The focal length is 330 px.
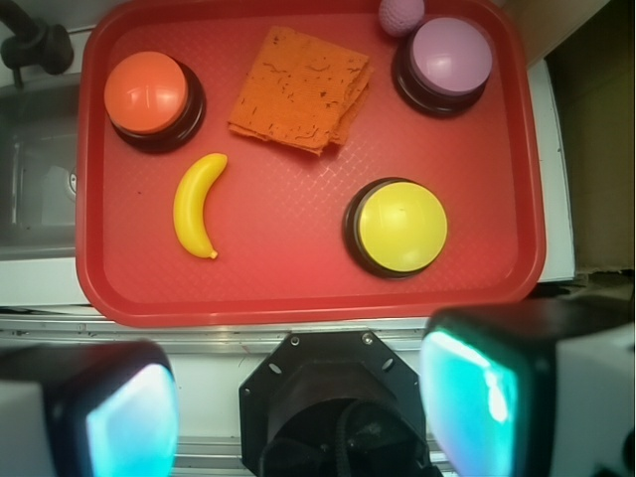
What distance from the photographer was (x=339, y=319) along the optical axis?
27.9cm

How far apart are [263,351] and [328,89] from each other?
0.23 m

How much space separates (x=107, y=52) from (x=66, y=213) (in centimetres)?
15.9

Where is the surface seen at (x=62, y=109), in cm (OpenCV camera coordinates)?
(-24.0, -13.4, 30.9)

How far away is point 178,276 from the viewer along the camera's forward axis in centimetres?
28.5

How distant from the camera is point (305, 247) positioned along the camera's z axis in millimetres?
289

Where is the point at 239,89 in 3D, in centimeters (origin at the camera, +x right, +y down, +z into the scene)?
(-5.7, -14.0, 29.5)

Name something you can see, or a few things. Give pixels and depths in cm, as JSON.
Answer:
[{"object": "pink-topped button", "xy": [449, 59], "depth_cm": 26.6}, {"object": "folded orange knitted cloth", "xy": [300, 89], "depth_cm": 27.2}, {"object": "small pink ball", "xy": [401, 15], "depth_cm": 26.7}, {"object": "red tray", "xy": [298, 288], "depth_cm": 28.7}, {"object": "yellow toy banana", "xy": [196, 206], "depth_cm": 27.1}, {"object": "yellow-topped button", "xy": [401, 224], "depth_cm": 25.9}]

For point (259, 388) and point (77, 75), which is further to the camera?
point (77, 75)

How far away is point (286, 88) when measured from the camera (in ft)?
0.90

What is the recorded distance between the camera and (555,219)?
0.991ft

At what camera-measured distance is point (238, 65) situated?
29.6cm

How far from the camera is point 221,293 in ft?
0.94

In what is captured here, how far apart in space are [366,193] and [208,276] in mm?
154

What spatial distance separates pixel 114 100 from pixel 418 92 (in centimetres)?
26.0

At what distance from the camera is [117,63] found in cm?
29.5
